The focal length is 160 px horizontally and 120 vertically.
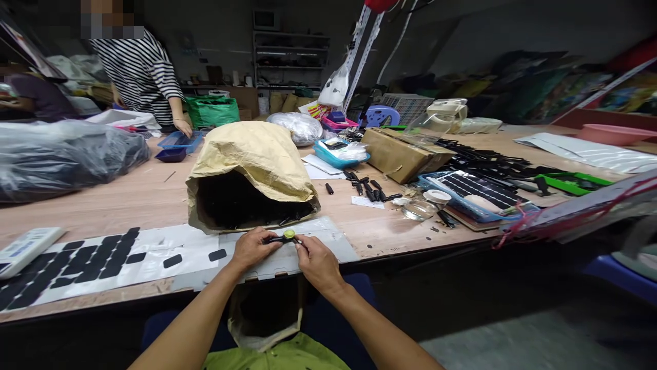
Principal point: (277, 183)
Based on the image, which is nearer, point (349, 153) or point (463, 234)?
point (463, 234)

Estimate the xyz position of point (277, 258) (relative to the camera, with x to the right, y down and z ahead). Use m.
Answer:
(0.001, 0.242, 0.391)

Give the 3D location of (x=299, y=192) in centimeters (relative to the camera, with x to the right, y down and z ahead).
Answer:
(6.6, 3.3, 46.4)

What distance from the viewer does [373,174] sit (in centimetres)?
73.9

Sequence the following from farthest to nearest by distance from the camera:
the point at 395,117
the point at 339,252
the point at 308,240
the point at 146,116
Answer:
1. the point at 395,117
2. the point at 146,116
3. the point at 339,252
4. the point at 308,240

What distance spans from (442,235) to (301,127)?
83.4 cm

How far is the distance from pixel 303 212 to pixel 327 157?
17.22 inches

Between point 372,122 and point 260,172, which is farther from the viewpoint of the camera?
point 372,122

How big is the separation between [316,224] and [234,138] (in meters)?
0.397

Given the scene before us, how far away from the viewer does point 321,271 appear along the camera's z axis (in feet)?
0.946

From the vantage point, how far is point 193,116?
46.24 inches

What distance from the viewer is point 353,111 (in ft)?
11.608

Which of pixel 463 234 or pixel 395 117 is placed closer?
pixel 463 234

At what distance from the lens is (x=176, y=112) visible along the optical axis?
922mm

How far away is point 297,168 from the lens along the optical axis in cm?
50.3

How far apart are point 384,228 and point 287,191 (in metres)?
0.333

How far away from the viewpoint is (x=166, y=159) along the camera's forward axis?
0.806 metres

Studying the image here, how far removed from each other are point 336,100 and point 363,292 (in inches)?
52.73

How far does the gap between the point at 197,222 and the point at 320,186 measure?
18.64 inches

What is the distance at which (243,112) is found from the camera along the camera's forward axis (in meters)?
2.928

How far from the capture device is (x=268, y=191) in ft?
1.419

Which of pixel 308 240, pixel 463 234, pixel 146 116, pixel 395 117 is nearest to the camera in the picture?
pixel 308 240

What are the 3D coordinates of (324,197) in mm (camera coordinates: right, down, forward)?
(180, 66, 608)
